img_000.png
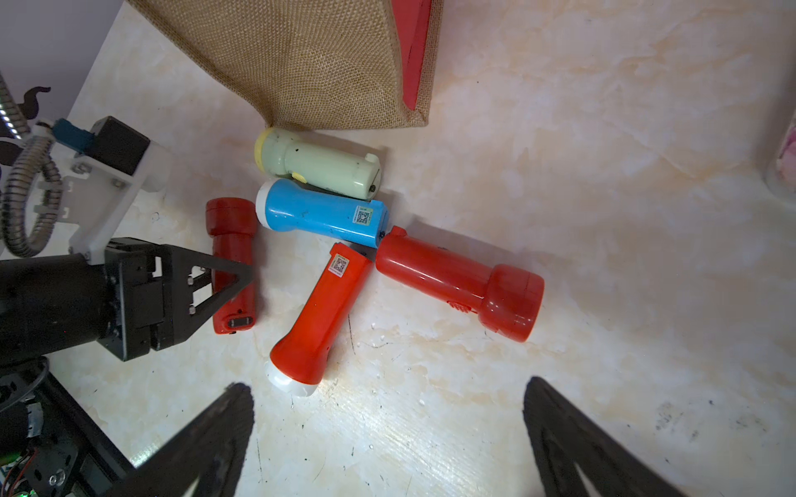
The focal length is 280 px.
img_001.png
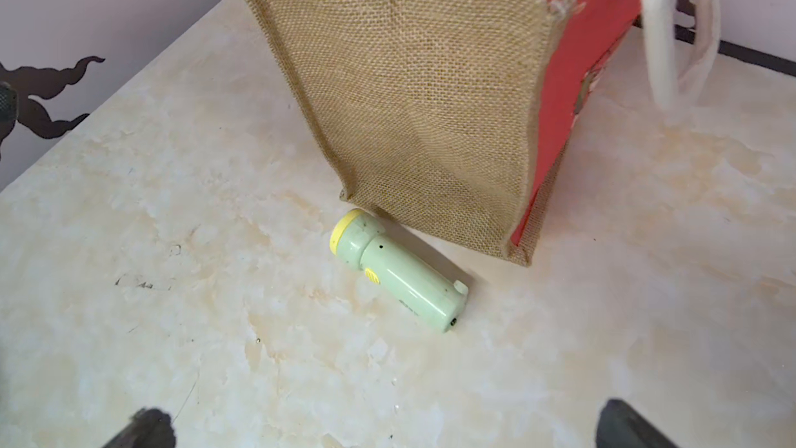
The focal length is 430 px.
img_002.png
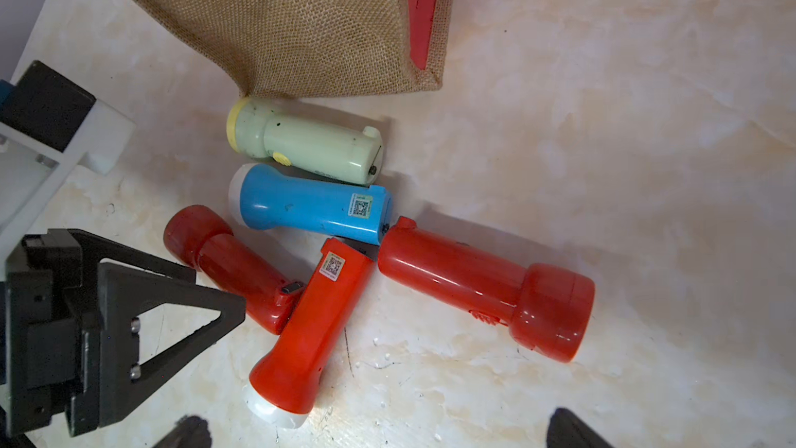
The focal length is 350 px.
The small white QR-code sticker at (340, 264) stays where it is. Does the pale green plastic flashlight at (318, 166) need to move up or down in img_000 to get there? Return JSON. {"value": "down"}
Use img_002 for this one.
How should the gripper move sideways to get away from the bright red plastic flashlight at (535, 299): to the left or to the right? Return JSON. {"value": "left"}
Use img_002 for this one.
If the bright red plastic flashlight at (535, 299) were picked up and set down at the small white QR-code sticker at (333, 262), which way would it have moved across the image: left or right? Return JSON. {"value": "left"}
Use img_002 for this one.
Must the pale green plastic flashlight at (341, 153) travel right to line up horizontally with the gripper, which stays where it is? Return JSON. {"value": true}
